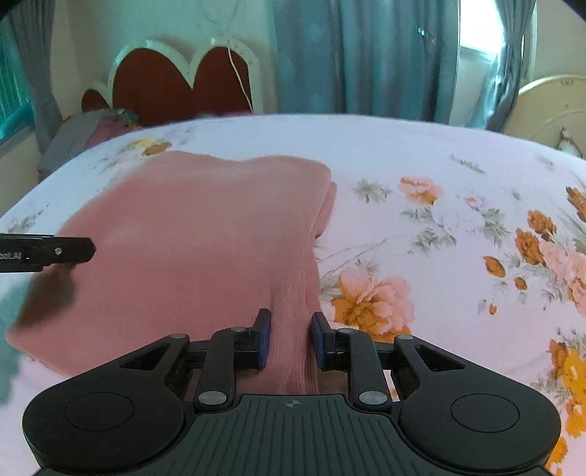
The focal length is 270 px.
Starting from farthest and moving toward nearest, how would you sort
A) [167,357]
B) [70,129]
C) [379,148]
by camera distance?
1. [70,129]
2. [379,148]
3. [167,357]

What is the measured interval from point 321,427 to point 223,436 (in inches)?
0.80

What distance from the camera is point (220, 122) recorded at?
51.3 cm

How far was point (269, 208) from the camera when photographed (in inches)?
7.50

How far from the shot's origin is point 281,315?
0.13 metres

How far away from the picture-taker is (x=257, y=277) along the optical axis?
5.94 inches

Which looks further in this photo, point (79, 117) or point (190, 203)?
point (79, 117)

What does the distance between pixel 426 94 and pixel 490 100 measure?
357 millimetres

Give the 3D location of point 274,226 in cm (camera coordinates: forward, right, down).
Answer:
(17.8, -1.1, -1.7)

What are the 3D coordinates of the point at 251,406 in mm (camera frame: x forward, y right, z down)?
(55, -9, 36)

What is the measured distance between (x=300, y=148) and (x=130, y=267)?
29.9 centimetres

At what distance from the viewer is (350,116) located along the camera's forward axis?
477mm

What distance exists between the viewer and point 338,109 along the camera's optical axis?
1.18 metres

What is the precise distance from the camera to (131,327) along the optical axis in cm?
12.8

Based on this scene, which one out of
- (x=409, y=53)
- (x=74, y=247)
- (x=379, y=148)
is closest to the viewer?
(x=74, y=247)

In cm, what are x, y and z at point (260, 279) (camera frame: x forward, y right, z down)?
(15.0, -1.7, 1.5)

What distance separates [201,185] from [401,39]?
1.25 meters

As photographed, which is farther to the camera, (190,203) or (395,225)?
(395,225)

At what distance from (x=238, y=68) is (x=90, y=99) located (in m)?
1.19

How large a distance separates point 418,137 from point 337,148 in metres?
0.16

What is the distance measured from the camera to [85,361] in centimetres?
11.0

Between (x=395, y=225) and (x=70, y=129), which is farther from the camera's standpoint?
(x=70, y=129)

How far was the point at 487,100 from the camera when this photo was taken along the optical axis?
0.93 m
